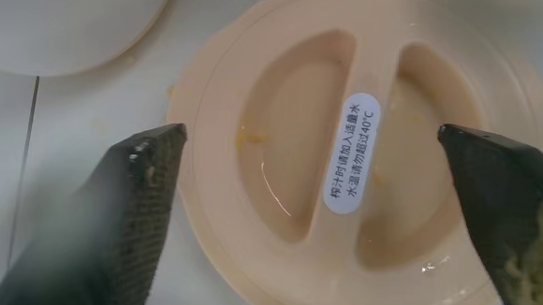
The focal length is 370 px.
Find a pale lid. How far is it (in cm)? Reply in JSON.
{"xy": [362, 153], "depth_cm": 11.8}
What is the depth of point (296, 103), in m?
0.14
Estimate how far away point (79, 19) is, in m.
0.14
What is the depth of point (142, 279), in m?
0.07
